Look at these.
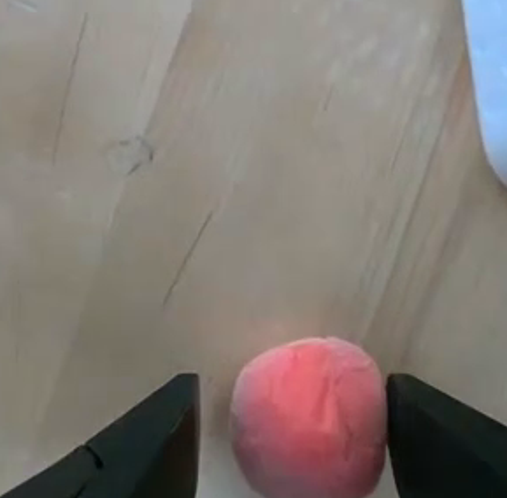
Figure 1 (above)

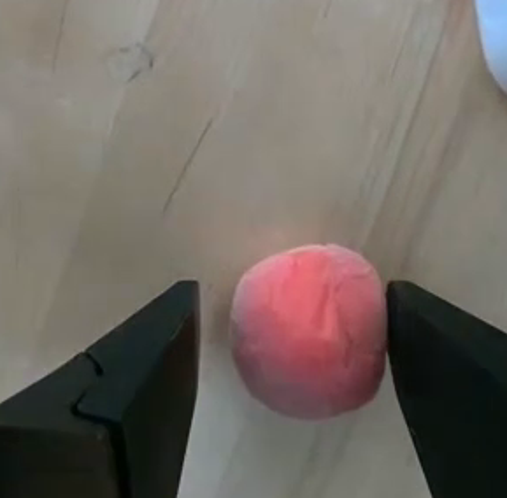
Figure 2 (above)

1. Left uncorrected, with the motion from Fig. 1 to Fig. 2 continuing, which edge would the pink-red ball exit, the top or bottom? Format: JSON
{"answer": "top"}
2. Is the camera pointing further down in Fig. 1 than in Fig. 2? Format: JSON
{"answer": "no"}
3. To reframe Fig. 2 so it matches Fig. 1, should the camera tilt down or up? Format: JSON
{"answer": "up"}
